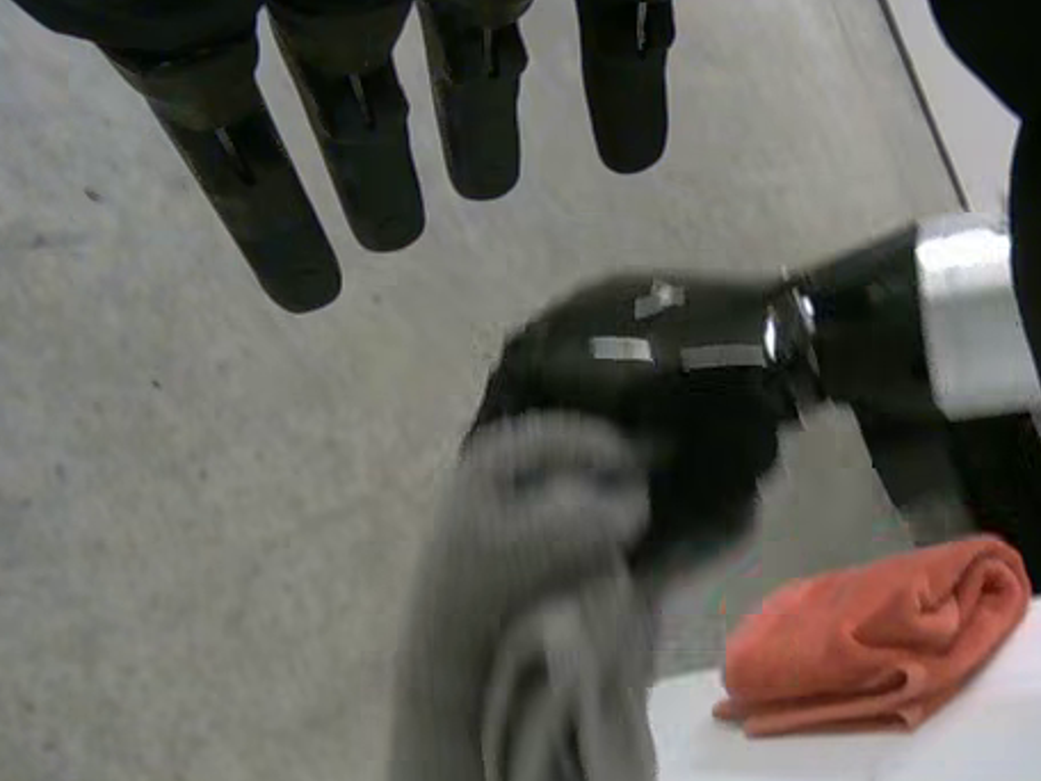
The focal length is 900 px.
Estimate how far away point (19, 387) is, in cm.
60.4
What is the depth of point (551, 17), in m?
1.208
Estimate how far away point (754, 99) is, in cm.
163.5
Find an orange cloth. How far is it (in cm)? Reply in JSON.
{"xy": [882, 633], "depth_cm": 60.3}
